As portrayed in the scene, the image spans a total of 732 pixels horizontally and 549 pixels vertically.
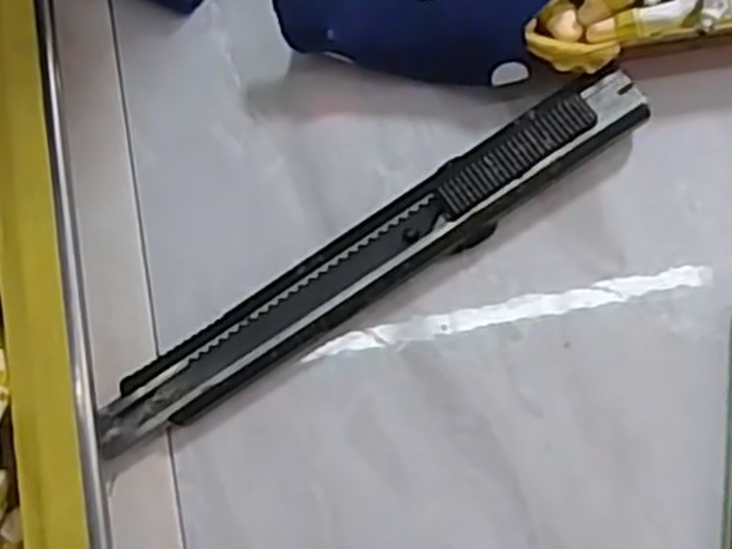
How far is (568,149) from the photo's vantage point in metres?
0.19

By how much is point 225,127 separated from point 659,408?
11.1 cm

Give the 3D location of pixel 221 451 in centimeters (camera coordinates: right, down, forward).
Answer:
(-3.1, 3.8, 19.0)

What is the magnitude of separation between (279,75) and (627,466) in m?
0.11

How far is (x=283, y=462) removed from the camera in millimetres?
188

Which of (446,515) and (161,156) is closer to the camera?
(446,515)

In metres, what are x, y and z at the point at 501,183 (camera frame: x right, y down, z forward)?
(0.028, -0.019, 0.185)

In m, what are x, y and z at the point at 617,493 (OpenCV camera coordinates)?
(0.050, 0.044, 0.182)

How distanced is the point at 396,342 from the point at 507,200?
0.124ft

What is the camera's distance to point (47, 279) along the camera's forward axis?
177 mm

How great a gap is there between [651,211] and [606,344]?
0.03 meters

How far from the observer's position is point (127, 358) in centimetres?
19.3

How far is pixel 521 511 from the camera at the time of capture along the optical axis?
7.17 inches

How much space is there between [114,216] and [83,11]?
51 millimetres

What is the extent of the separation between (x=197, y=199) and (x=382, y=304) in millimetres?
49

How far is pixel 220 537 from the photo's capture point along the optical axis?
186 millimetres

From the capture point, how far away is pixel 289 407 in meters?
0.19

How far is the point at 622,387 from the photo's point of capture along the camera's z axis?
185 millimetres

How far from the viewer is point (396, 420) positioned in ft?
0.62
